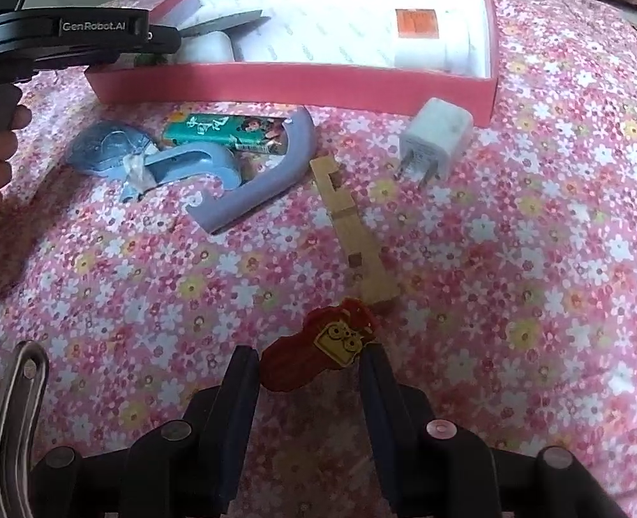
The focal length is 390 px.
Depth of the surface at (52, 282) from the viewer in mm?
Roughly 178 mm.

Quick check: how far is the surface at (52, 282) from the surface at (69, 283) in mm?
Roughly 14 mm.

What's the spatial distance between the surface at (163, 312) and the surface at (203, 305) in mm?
Roughly 19 mm.

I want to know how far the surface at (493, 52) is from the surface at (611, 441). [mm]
Roughly 202 mm.

